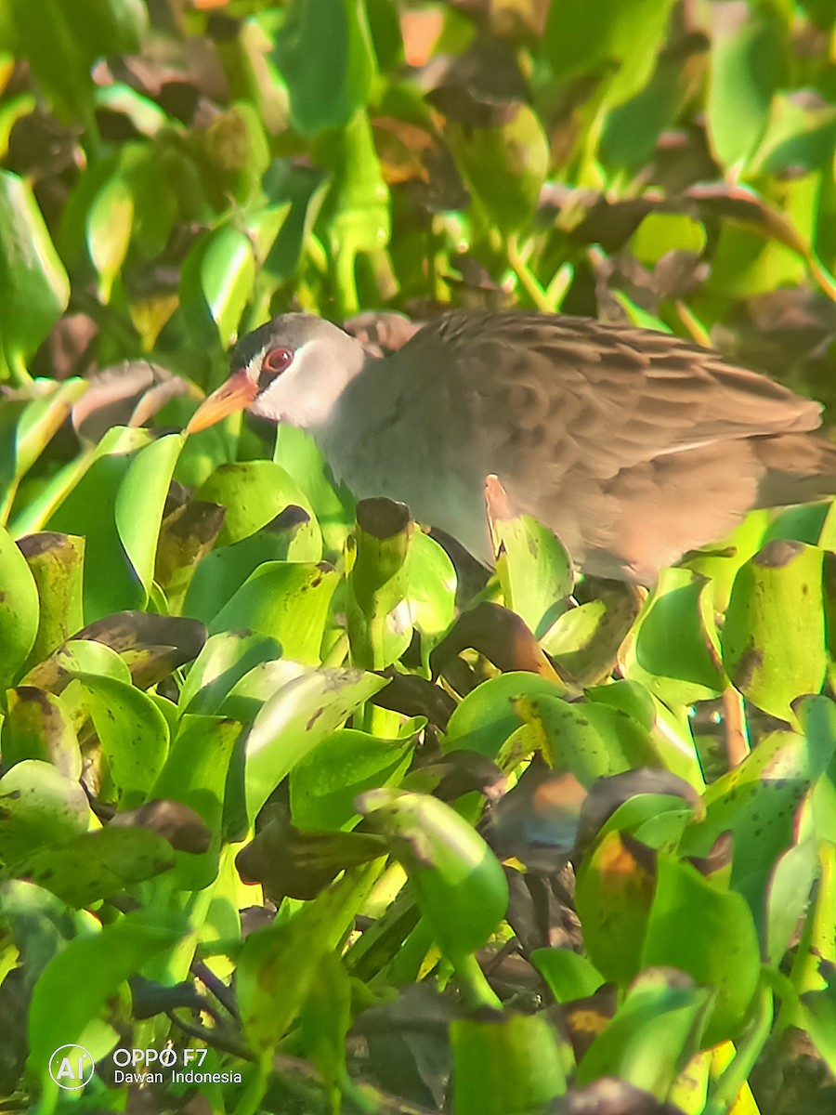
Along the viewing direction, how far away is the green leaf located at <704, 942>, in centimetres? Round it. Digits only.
46
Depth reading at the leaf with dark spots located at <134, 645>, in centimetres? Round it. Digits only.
53
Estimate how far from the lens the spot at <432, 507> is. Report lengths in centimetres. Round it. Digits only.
76
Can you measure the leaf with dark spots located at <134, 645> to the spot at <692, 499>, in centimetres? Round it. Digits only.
27
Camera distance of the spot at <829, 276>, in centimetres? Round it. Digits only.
78
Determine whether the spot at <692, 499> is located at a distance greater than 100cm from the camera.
no
